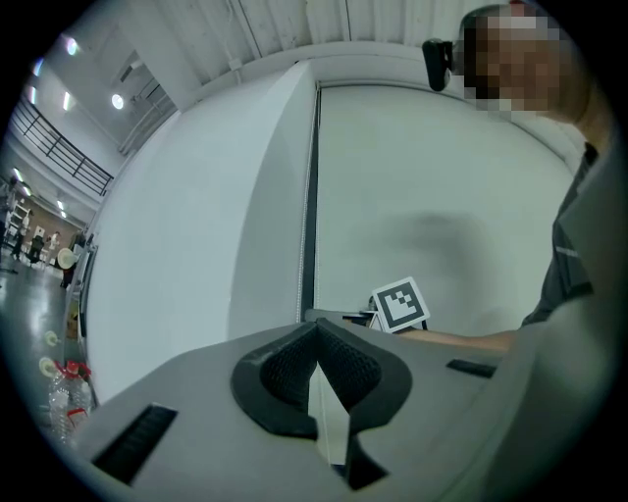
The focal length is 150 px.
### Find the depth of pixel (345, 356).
roughly 7.0 centimetres

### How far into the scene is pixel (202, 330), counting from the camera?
roughly 11.5 centimetres

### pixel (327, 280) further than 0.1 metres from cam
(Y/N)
Y

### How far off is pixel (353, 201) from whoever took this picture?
roughly 36.0 centimetres

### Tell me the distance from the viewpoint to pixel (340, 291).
roughly 30.0 centimetres

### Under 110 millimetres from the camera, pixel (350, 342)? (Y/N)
Y

